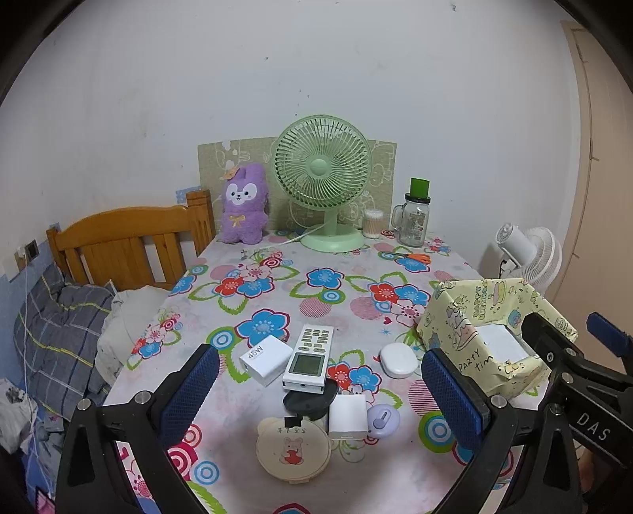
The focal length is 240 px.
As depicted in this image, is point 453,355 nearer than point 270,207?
Yes

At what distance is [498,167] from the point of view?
647mm

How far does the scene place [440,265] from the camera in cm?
54.8

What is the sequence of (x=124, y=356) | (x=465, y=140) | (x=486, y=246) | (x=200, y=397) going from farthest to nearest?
1. (x=486, y=246)
2. (x=465, y=140)
3. (x=124, y=356)
4. (x=200, y=397)

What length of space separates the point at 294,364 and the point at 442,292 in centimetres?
19.7

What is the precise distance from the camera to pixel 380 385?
0.272 m

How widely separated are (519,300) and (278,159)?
0.547m

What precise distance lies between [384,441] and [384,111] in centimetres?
76.0

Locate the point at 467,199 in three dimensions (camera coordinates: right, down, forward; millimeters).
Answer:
(522, -273, 713)

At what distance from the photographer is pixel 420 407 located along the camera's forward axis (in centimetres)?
23.9

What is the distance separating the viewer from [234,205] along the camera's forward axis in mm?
598

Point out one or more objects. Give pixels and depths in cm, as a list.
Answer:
- charger block (264, 360): 27.5 cm
- oval case (398, 360): 28.5 cm
- remote control (307, 358): 27.2 cm
- desk fan (323, 182): 47.7 cm
- table (277, 301): 42.0 cm
- round compact (294, 449): 19.8 cm

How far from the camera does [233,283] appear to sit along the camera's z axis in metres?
0.467

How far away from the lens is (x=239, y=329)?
1.164 feet

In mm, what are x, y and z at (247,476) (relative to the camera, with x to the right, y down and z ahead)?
(-70, 193, 168)

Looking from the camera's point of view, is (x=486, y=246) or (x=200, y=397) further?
(x=486, y=246)

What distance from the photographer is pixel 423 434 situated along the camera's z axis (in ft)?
0.677

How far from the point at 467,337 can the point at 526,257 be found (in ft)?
2.318
